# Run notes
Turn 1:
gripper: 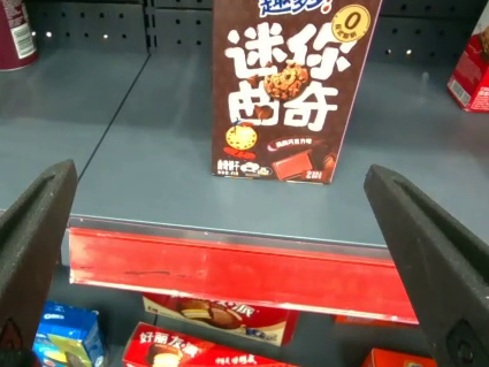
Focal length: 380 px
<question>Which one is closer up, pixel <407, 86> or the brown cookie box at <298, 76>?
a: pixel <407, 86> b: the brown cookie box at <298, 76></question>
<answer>b</answer>
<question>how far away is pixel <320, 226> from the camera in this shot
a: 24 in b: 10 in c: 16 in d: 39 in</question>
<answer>b</answer>
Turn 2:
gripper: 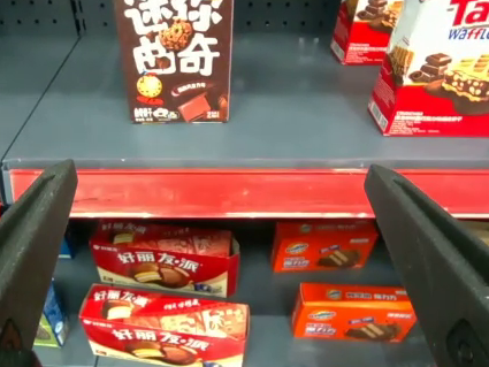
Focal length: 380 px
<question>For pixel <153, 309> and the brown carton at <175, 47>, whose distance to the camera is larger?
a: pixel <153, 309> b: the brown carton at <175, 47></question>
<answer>a</answer>
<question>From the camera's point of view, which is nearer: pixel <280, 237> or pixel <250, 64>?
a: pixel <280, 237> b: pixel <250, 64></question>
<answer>b</answer>
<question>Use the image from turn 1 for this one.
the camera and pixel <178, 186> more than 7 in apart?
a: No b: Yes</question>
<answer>b</answer>
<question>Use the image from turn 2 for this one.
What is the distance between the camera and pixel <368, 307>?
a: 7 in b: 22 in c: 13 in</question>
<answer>b</answer>
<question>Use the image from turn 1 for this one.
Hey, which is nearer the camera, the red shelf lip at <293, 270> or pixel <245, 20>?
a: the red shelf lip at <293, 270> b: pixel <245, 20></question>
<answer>b</answer>
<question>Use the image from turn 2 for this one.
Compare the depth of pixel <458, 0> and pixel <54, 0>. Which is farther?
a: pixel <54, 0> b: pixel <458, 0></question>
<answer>a</answer>
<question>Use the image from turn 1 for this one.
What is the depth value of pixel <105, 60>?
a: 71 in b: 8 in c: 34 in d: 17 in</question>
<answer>d</answer>
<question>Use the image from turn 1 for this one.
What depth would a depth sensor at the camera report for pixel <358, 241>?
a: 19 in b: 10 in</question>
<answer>b</answer>
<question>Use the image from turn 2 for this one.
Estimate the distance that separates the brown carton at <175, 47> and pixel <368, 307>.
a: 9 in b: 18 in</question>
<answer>b</answer>
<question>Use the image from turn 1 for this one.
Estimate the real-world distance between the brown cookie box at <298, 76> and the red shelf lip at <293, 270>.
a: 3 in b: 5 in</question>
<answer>b</answer>
